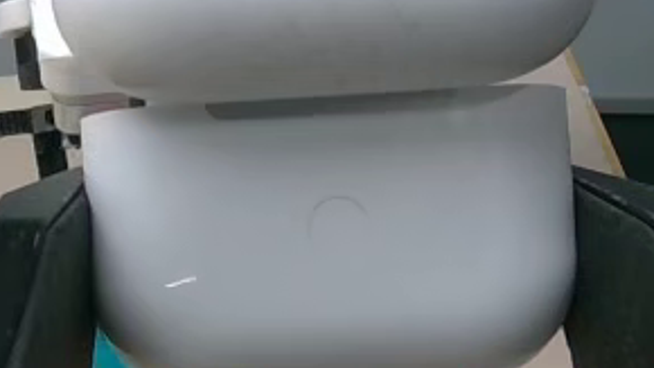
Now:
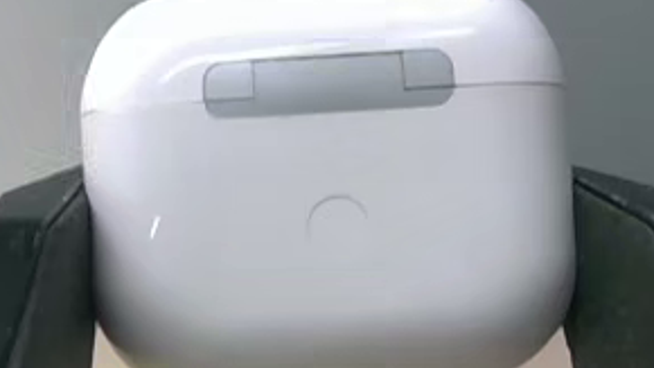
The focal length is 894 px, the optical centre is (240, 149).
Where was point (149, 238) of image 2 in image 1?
moved
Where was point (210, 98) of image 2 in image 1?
moved
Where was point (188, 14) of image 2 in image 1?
moved
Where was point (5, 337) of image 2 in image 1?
on the gripper
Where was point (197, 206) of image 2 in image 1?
moved
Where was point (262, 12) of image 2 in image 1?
moved
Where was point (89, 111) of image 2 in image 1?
moved
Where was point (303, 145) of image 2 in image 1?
moved
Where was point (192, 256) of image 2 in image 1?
moved
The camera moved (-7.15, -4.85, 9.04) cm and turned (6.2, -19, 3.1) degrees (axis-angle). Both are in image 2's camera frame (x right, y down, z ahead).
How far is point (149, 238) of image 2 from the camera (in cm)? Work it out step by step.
Same point in image 1: it moved, so can't triangulate
Depth by eye ≈ 8.7 cm
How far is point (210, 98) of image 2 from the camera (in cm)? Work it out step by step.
Same point in image 1: it moved, so can't triangulate
Depth by eye ≈ 8.6 cm
